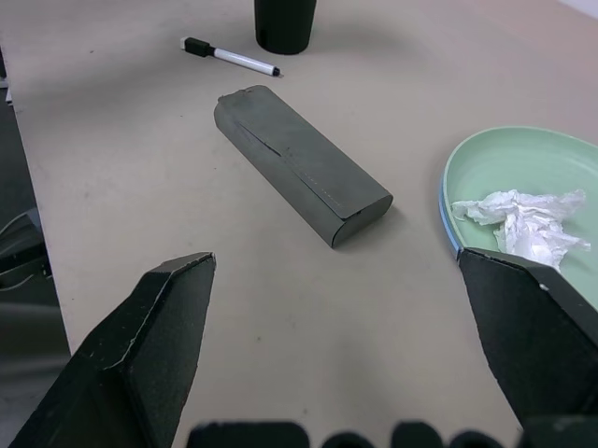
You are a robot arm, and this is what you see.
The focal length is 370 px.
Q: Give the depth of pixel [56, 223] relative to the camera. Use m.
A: 0.242
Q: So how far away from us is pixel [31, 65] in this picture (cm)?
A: 34.3
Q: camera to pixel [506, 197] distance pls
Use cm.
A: 25.9
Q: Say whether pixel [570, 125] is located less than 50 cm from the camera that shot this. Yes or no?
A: yes
